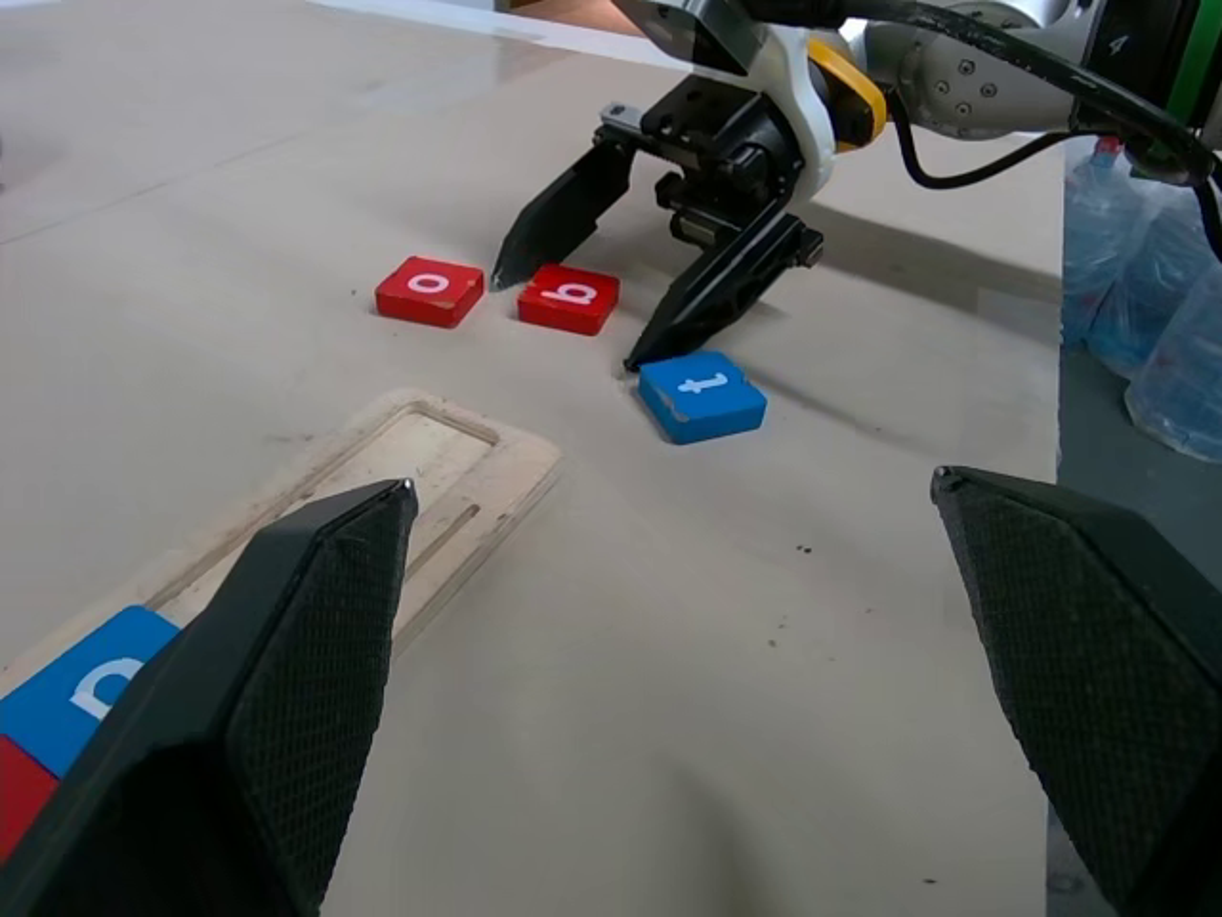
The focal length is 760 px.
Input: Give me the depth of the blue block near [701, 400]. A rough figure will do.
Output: 0.22 meters
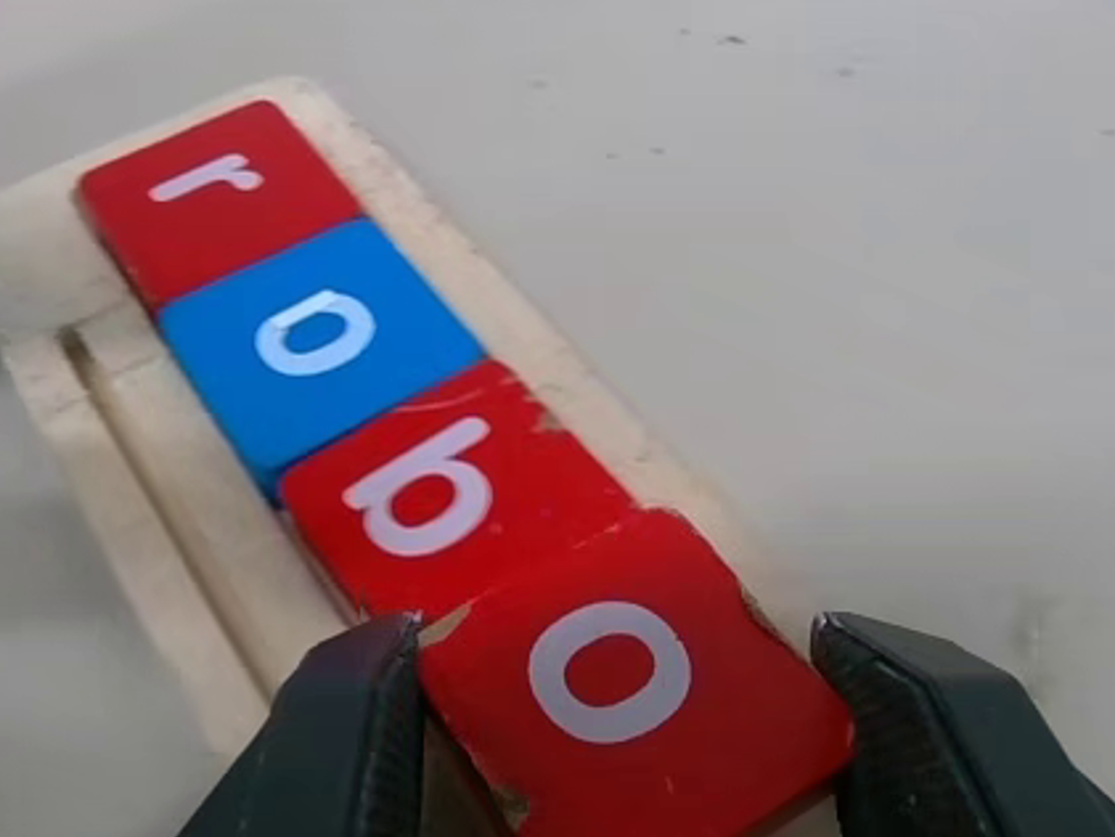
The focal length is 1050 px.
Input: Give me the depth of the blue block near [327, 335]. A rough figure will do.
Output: 0.13 meters
